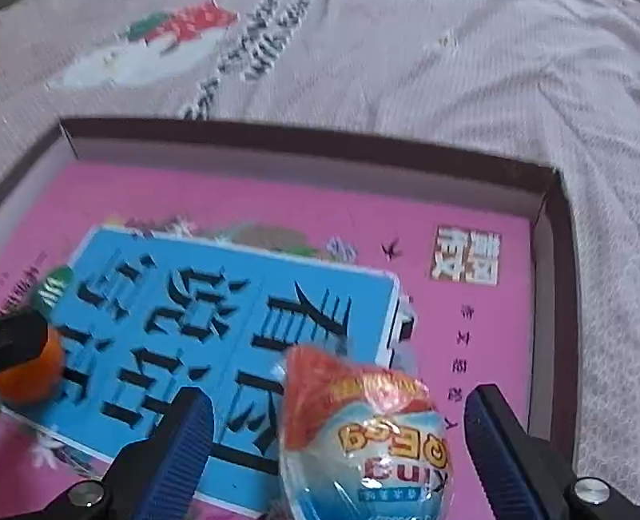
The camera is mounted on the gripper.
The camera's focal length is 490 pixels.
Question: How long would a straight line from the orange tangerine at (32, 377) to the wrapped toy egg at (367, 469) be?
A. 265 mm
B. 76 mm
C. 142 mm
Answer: C.

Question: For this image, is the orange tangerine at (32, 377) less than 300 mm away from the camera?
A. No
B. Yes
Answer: B.

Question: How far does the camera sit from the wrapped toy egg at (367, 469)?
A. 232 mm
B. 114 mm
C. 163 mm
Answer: B.

